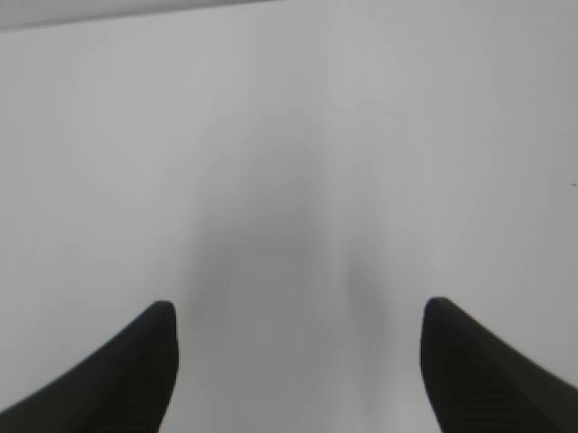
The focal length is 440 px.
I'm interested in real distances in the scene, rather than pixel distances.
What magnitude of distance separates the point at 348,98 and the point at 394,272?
140mm

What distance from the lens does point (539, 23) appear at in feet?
1.145

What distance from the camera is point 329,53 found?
365 mm

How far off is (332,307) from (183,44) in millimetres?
257

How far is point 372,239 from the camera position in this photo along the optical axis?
30.2 centimetres

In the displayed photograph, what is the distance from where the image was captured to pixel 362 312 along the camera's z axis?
28.5 centimetres

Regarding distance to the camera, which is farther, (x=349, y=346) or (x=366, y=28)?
(x=366, y=28)

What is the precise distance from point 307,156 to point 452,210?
0.358 feet

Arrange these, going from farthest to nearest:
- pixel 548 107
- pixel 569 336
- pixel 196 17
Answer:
pixel 196 17 → pixel 548 107 → pixel 569 336

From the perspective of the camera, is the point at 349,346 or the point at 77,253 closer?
the point at 349,346

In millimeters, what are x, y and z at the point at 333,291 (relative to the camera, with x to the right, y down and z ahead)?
(29, 59, 292)

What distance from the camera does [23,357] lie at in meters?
0.299

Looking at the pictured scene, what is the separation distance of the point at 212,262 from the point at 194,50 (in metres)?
0.190

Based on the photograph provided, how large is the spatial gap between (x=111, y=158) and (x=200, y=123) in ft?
0.244

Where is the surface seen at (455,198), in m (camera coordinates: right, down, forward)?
(0.114, -0.002, 0.306)

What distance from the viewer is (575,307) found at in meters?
0.271

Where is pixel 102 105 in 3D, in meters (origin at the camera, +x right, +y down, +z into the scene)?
(-0.155, -0.080, 0.373)

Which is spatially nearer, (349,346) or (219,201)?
(349,346)

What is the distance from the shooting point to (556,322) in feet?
0.882

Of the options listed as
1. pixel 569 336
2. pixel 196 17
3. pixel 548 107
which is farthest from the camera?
pixel 196 17

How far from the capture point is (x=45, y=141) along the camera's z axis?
366 mm

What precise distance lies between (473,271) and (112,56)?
0.340 m

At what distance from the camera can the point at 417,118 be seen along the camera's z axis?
0.333 metres
